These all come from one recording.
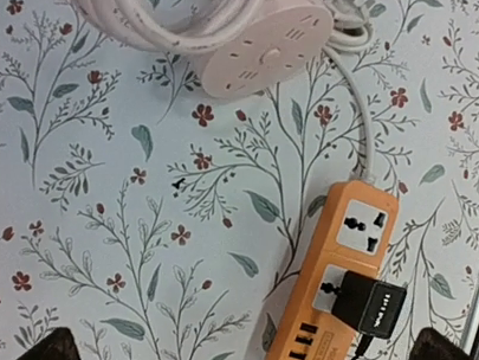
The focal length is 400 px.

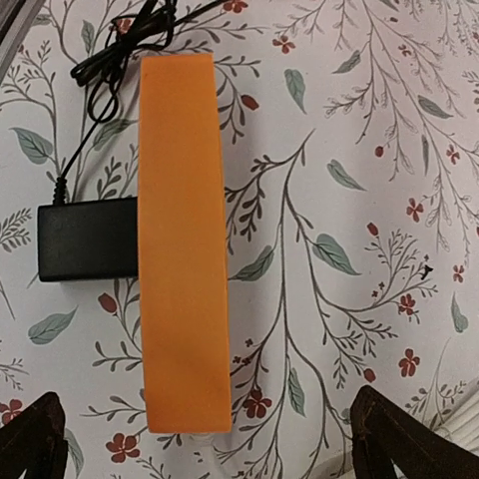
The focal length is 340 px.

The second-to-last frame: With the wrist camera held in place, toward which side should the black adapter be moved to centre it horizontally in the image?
left
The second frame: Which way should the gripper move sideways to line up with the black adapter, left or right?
left
